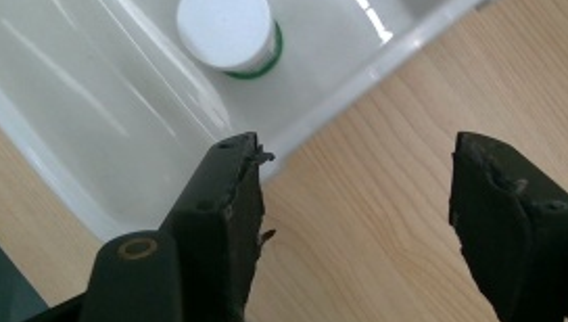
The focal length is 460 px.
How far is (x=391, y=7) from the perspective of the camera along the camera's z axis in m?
0.235

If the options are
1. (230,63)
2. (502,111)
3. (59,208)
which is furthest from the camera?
(59,208)

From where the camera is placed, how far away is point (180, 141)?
25.3cm

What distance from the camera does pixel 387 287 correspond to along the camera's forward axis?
0.820 ft

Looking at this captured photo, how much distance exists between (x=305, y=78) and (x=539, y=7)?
0.131 m

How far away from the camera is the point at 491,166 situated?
0.082 metres

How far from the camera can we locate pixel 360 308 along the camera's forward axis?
252 millimetres

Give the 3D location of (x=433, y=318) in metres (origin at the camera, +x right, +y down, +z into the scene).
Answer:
(0.083, 0.088, 0.249)

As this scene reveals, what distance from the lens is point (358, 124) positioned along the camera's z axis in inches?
9.57

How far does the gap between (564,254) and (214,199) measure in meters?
0.056

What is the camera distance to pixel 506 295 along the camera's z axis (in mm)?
74

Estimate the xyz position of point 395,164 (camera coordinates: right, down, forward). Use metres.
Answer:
(0.061, 0.002, 0.243)

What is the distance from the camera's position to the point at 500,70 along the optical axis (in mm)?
233

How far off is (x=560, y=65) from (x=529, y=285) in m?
0.206

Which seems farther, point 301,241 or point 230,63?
point 301,241

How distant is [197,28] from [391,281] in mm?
166

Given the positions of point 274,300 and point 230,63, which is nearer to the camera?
point 230,63

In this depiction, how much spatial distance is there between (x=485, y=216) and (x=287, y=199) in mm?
173

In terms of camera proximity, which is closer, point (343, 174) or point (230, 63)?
point (230, 63)

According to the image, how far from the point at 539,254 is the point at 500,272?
0.010 m

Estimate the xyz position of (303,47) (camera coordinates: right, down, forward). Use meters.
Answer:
(0.011, -0.061, 0.242)

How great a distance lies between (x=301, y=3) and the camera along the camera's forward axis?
0.786 feet

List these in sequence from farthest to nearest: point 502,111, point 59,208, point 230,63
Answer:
point 59,208 → point 502,111 → point 230,63
